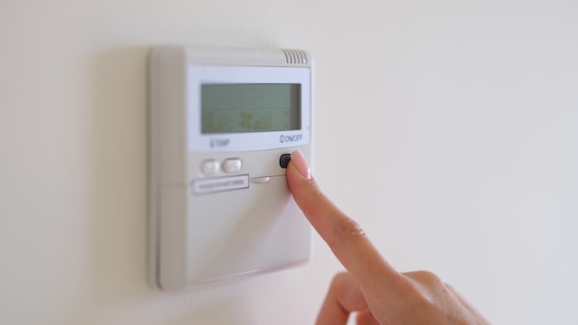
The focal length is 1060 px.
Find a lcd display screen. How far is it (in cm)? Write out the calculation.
Position in the image: (250, 107)
Opposite edges: (201, 109), (300, 106)
Apparent size = sqrt((300 - 201)^2 + (109 - 106)^2) = 99 px
Physical size ≈ 5.1 cm
Distance = focal length * physical size / apparent size = 1060 * 5.1 / 99 = 54.6 cm
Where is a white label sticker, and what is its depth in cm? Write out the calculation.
Position in the image: (220, 184)
Opposite edges: (193, 187), (248, 181)
Apparent size = sqrt((248 - 193)^2 + (187 - 181)^2) = 55 px
Physical size ≈ 2.8 cm
Distance = focal length * physical size / apparent size = 1060 * 2.8 / 55 = 54.0 cm
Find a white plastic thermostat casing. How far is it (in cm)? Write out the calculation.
Position in the image: (224, 162)
Opposite edges: (215, 281), (235, 50)
Apparent size = sqrt((235 - 215)^2 + (281 - 50)^2) = 232 px
Physical size ≈ 11.7 cm
Distance = focal length * physical size / apparent size = 1060 * 11.7 / 232 = 53.5 cm
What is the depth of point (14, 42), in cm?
48.4
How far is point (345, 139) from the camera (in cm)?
62.2
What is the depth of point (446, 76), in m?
0.680
